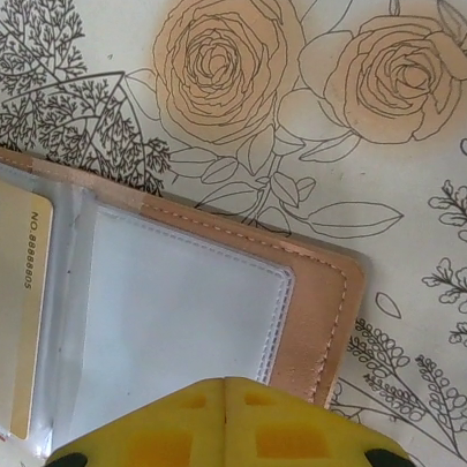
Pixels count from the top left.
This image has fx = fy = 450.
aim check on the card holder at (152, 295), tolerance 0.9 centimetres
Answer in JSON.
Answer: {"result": false}
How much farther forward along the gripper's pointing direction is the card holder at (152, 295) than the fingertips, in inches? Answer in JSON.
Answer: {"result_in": 1.3}
